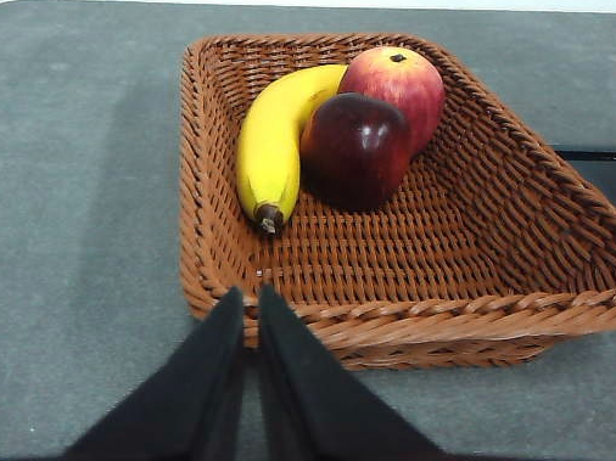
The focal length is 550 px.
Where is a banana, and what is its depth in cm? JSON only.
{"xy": [273, 145], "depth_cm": 31.5}
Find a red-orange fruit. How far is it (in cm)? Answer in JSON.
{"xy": [398, 83], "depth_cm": 33.7}
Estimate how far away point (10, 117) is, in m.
0.43
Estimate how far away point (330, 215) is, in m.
0.32
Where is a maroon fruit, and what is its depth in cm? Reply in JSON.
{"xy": [358, 147], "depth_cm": 29.9}
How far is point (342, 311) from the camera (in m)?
0.20
